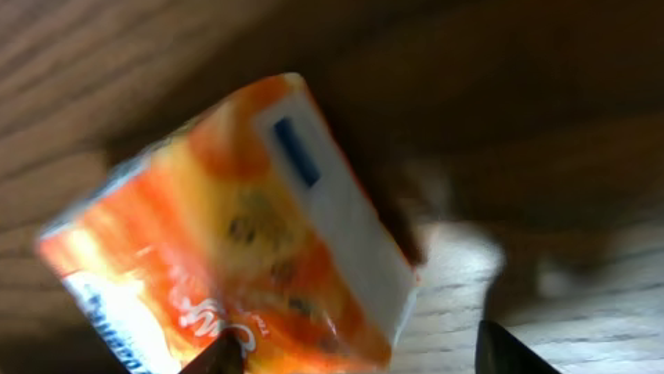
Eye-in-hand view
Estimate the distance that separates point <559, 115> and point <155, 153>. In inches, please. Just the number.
2.8
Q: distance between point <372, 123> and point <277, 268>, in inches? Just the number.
1.3
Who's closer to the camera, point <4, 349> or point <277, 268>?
point <277, 268>
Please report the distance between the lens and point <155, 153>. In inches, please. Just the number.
3.1
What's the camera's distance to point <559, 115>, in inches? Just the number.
3.0
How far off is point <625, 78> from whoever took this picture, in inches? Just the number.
2.7
